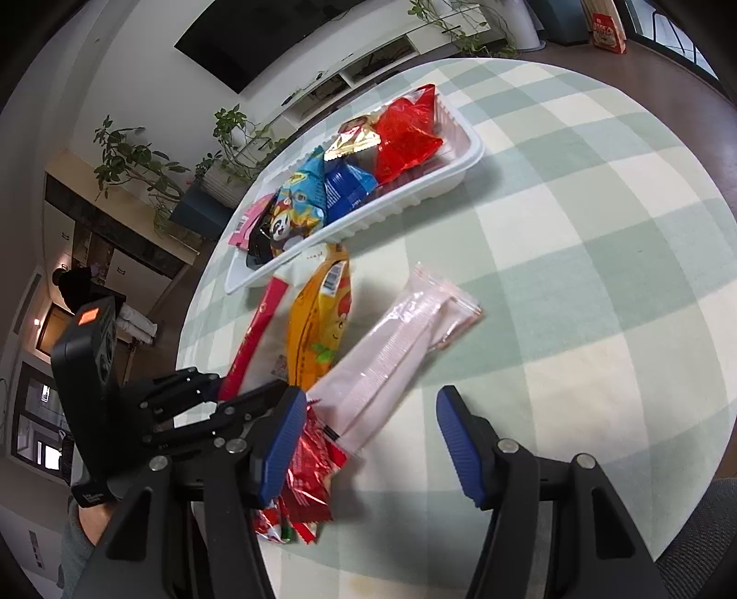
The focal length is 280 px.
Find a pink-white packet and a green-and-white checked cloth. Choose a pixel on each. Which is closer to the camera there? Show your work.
Pink-white packet: at (357, 396), depth ≈ 14.4 cm
Green-and-white checked cloth: at (589, 233), depth ≈ 11.2 cm
Comparison: 11.2 < 14.4
Answer: green-and-white checked cloth
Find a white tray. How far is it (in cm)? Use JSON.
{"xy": [441, 173], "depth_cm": 15.5}
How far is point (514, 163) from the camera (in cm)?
15.8
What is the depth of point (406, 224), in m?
0.20
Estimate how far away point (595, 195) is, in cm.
11.5
